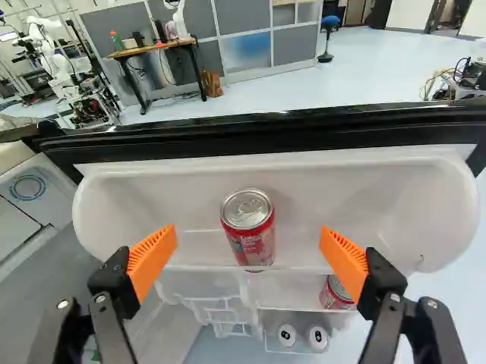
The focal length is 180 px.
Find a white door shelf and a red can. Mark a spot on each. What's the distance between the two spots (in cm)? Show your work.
White door shelf: pixel (152, 192), depth ≈ 23.6 cm
Red can: pixel (250, 231), depth ≈ 16.9 cm
Difference in the image plane ≈ 13.1 cm
Depth difference = 23.6 − 16.9 = 6.7 cm
Straight-line distance = √(difference in the image plane² + depth difference²) = √(13.1² + 6.7²) = 14.7 cm
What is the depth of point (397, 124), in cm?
14.9
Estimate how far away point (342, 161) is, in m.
0.167
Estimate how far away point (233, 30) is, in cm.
257.6
